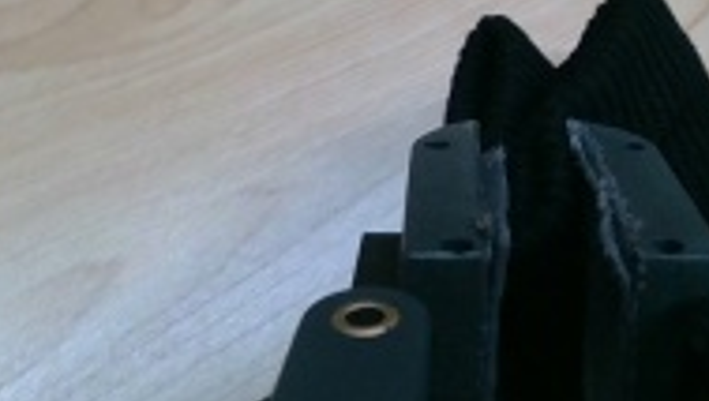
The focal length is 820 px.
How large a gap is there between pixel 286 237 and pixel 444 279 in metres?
0.094

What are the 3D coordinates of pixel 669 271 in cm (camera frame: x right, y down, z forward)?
(2.9, 0.7, 7.3)

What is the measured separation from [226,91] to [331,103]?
0.91 inches

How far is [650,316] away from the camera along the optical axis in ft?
0.239

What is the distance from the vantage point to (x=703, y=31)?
213mm

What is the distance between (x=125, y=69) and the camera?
0.181 metres

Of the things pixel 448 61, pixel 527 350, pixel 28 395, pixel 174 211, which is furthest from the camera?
pixel 448 61

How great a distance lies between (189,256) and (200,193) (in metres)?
0.014

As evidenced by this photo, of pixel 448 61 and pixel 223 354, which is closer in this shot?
pixel 223 354

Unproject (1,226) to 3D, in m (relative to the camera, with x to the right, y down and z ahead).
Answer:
(-0.065, 0.005, 0.160)

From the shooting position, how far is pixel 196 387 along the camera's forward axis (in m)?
0.150

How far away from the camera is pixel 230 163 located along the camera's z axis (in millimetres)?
173

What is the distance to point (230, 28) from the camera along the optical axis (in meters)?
0.191

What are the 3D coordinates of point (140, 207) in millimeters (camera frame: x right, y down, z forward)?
(-41, 1, 166)

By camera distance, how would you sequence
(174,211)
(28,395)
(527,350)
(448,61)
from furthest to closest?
(448,61)
(174,211)
(28,395)
(527,350)

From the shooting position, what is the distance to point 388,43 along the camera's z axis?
0.195 meters

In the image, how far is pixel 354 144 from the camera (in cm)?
18.0

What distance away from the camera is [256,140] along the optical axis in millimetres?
177

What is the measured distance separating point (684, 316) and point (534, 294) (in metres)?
0.021

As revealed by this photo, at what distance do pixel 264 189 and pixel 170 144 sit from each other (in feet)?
0.071

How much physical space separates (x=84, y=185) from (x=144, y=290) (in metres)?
0.026

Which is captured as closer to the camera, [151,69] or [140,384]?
[140,384]
